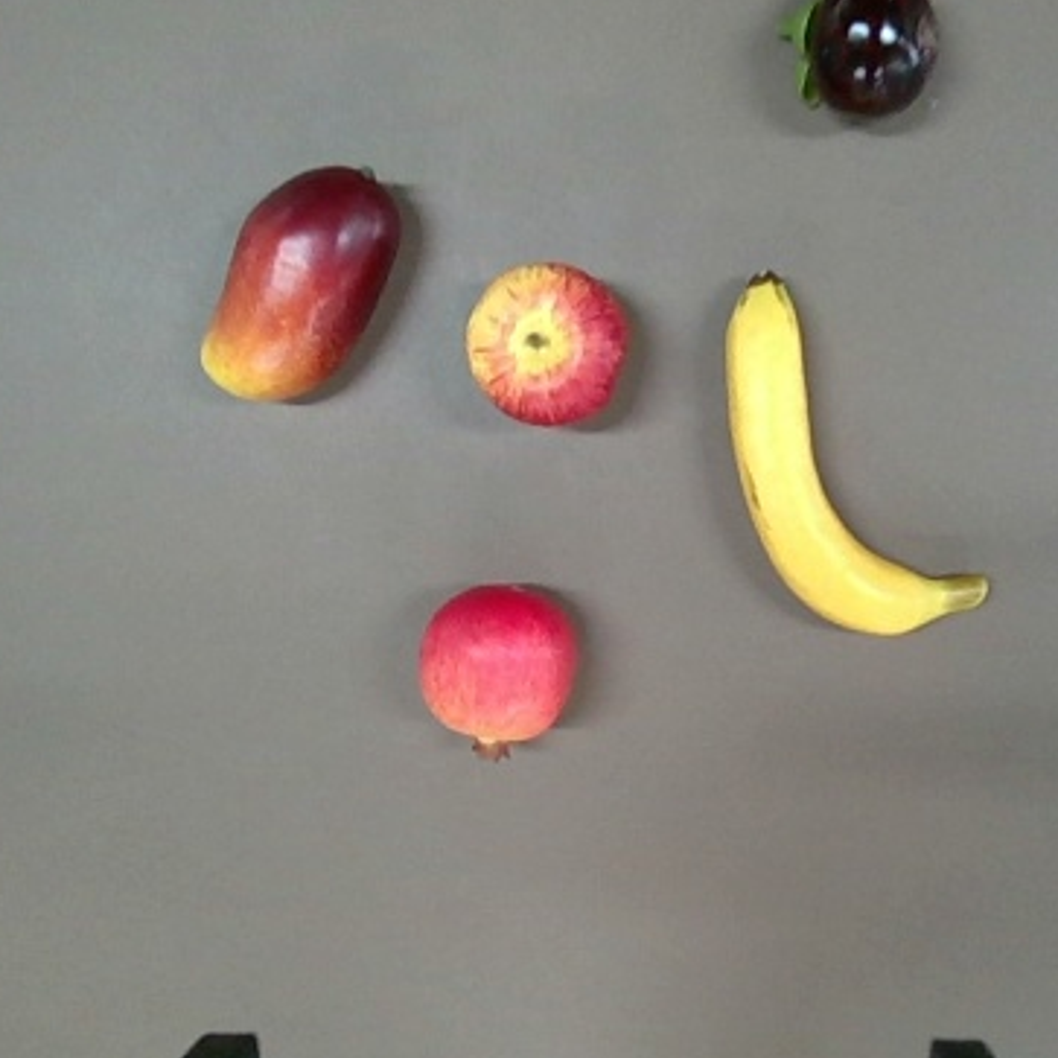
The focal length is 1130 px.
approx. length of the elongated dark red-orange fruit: 115 mm.
